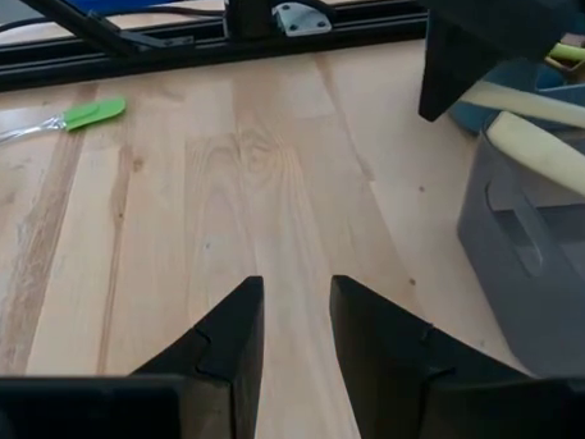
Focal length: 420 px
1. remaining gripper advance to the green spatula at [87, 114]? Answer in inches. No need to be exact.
about 12 inches
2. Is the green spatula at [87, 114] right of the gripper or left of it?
left
